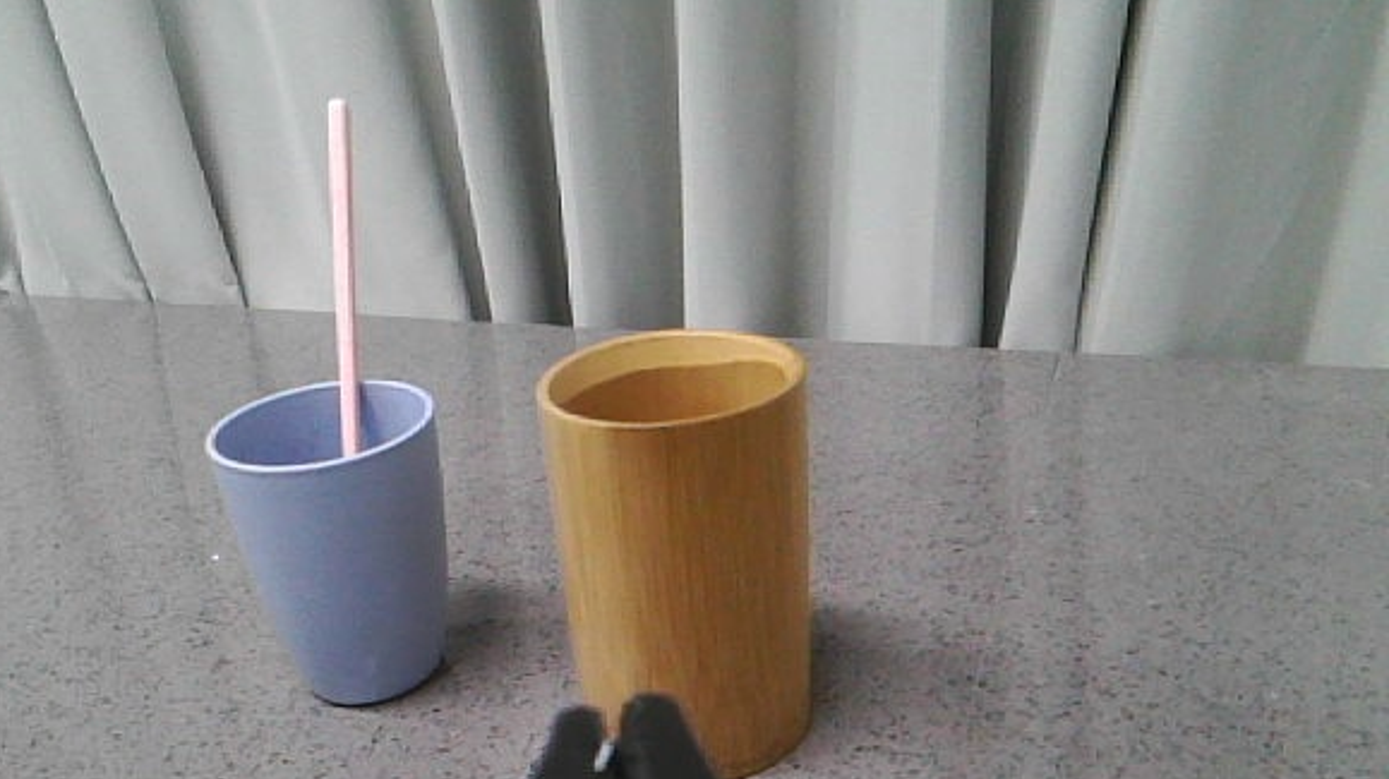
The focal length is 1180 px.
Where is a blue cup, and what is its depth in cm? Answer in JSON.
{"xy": [341, 533], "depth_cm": 39.3}
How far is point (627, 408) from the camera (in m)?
0.397
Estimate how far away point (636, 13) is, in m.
0.734
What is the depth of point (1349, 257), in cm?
63.3
